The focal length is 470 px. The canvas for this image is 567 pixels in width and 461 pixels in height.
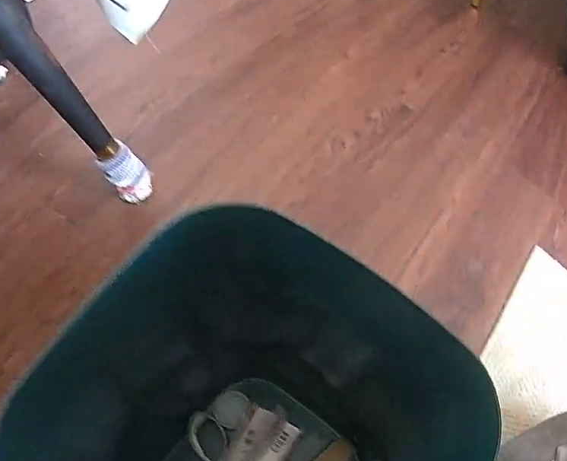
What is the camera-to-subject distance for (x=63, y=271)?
56.7 centimetres

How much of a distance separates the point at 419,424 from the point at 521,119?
2.161ft

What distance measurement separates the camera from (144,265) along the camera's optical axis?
25.5 cm

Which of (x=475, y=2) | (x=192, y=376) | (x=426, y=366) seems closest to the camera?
(x=426, y=366)

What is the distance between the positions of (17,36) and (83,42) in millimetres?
566

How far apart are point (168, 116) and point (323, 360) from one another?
0.510 meters

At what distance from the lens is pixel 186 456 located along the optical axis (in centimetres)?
43.5

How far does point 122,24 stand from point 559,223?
62.7 cm

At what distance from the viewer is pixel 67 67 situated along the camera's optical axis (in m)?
0.834

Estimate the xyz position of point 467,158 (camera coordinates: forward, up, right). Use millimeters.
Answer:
(683, 122, 284)

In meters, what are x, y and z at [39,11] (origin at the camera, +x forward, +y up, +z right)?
(1.009, 0.613, -0.587)

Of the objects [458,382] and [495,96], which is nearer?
[458,382]

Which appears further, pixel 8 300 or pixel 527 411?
pixel 8 300

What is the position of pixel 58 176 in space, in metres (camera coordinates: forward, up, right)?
(0.663, 0.098, -0.341)

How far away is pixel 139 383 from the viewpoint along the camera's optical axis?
323 mm

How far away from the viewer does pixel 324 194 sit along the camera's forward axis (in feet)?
2.082

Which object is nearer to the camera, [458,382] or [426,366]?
[458,382]

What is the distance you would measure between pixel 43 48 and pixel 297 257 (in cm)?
35.7

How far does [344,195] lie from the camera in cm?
63.4

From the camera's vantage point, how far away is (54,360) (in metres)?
0.222

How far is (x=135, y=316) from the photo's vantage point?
0.272 m

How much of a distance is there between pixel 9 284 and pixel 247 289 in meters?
0.412

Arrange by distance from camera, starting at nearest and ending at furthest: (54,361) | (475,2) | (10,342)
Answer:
(54,361), (10,342), (475,2)
